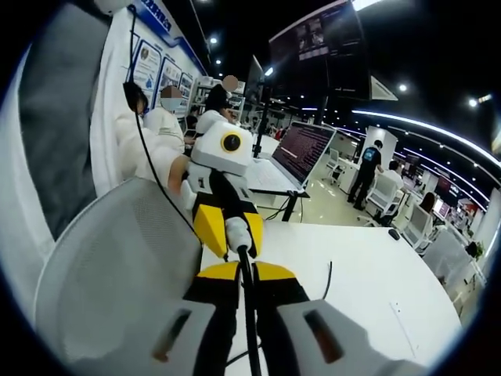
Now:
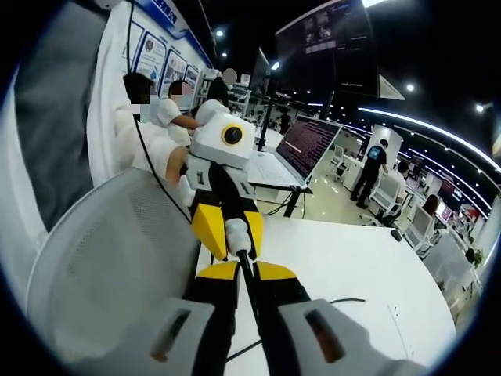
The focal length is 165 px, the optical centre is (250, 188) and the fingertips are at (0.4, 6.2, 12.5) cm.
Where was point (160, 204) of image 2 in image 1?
[163, 212]
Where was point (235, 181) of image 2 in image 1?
[234, 186]
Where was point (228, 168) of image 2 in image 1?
[228, 174]
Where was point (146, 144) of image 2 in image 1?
[150, 153]
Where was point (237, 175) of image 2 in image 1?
[236, 181]
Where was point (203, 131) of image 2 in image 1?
[203, 139]
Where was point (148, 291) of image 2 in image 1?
[151, 296]
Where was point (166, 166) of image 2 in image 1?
[168, 174]
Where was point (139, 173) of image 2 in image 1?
[142, 182]
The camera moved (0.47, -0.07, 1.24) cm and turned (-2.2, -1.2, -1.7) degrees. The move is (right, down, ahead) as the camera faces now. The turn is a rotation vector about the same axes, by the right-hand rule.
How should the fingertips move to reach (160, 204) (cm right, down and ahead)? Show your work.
Match in image 1: (163, 212)
Lens distortion: too large to triangulate
Estimated depth ≈ 28.6 cm
Right of the camera ≈ -17.3 cm
Down from the camera ≈ 3.1 cm
From the fingertips = (right, down, depth) - fingertips = (-17.3, 3.1, 28.6) - (0.4, 6.2, 12.5) = (-17.7, -3.1, 16.1) cm
Would closing now pinch that exact spot? no
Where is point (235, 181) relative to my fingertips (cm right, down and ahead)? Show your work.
Match in image 1: (234, 186)
Lens distortion: small
Corrected for the turn = (234, 186) rotated by (2.2, 1.2, 1.7) degrees = (238, 179)
Parallax in x = 238 - 235 = 3 px, too small to triangulate
Estimated depth ≈ 18.1 cm
Right of the camera = (x - centre x) × depth / focal length = (235 - 250) × 18.1 / 165 = -1.6 cm
Down from the camera = (y - centre y) × depth / focal length = (181 - 188) × 18.1 / 165 = -0.8 cm
From the fingertips = (right, down, depth) - fingertips = (-1.6, -0.8, 18.1) - (0.4, 6.2, 12.5) = (-2.0, -7.0, 5.6) cm
Would closing now pinch that exact spot? no
